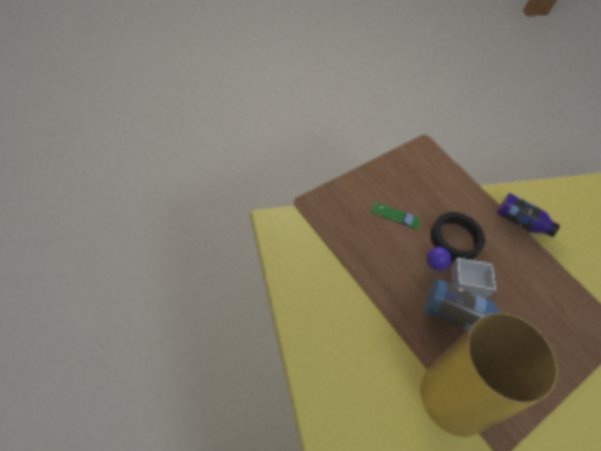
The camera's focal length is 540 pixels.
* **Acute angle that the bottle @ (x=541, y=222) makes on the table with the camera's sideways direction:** 31°
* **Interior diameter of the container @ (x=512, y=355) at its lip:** 4.7 inches
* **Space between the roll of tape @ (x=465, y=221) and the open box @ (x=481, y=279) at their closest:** 0.5 inches
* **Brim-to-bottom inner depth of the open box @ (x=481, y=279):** 1.2 inches
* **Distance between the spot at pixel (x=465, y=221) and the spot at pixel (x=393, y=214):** 5.6 inches
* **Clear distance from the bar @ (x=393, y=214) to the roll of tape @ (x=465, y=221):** 1.0 inches
